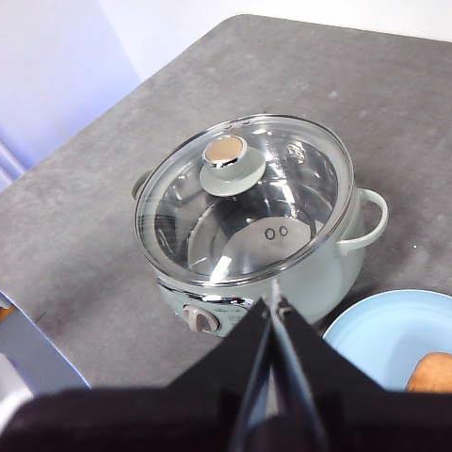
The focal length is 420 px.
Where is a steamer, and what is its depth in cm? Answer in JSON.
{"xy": [248, 212], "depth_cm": 55.6}
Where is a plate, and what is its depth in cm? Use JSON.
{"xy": [379, 340], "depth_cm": 44.6}
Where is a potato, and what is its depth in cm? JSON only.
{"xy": [440, 374], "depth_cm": 36.3}
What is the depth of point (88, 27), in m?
1.403
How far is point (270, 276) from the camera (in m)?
0.378
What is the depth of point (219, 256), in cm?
53.5
